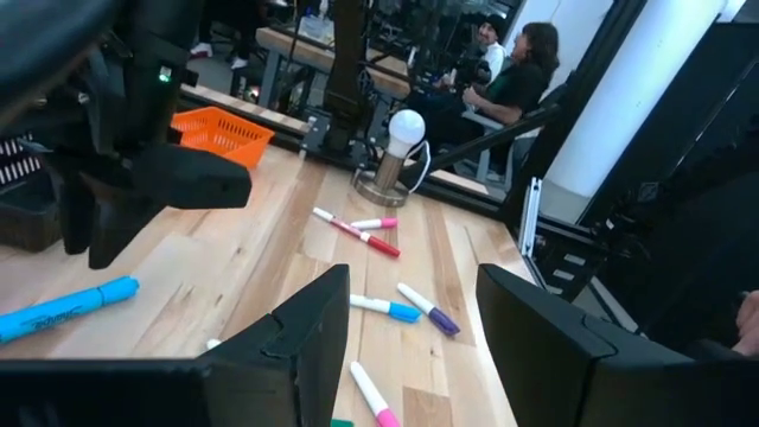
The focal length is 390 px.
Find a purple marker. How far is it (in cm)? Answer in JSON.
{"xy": [441, 320], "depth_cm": 42.7}
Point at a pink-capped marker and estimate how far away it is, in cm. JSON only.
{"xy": [381, 223], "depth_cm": 57.3}
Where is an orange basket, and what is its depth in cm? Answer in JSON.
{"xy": [217, 132], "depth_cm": 60.9}
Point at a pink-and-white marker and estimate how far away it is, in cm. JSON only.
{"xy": [362, 378], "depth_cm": 32.7}
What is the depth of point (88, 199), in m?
0.261
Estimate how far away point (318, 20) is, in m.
2.312
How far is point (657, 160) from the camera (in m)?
2.387
